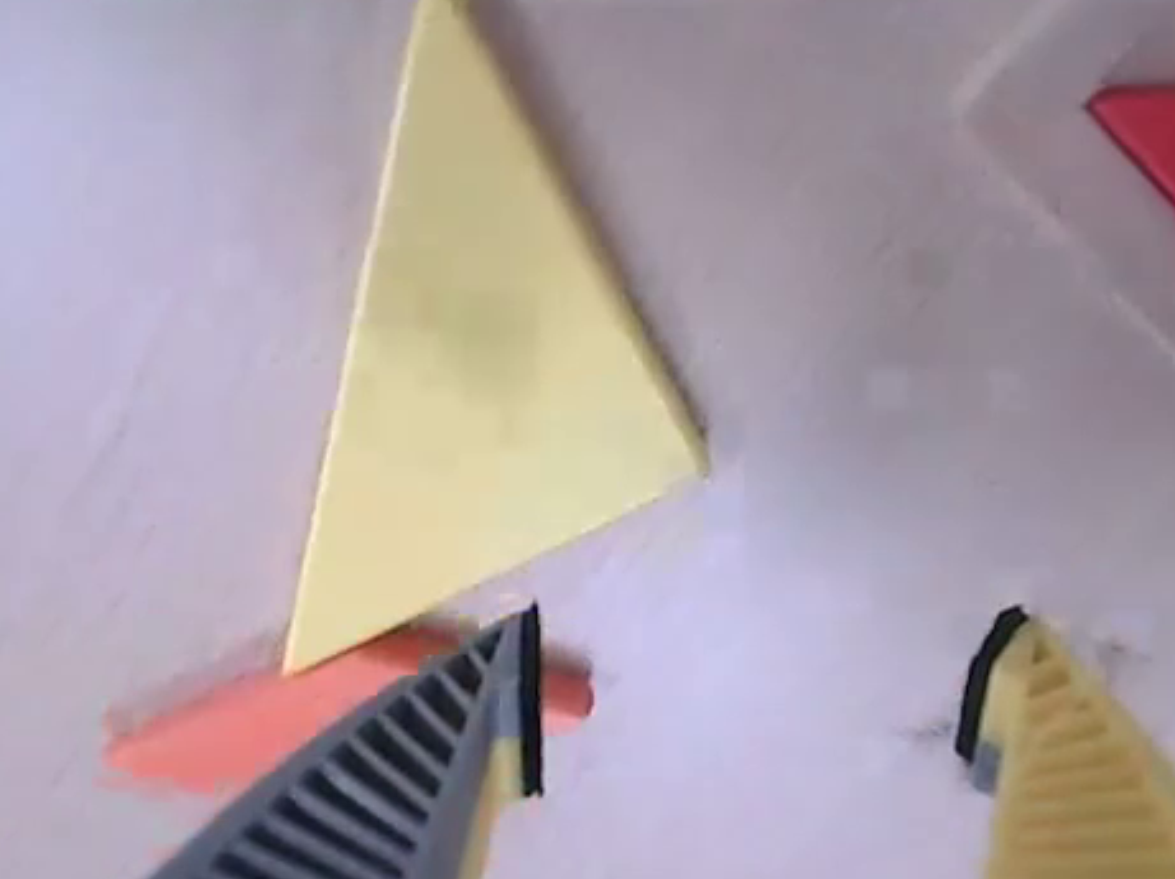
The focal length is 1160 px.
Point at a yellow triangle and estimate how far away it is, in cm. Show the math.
Pixel: (511, 414)
Edge pixels: (355, 319), (669, 382)
Span in the image = √((669 − 355)² + (382 − 319)²) = 320 px
Physical span ≈ 3.9 cm
Distance from the camera = focal length × physical span / span in the image = 1160 × 3.9 / 320 = 14.1 cm
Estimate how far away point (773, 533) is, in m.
0.154
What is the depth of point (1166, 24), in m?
0.124
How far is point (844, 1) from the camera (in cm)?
12.3
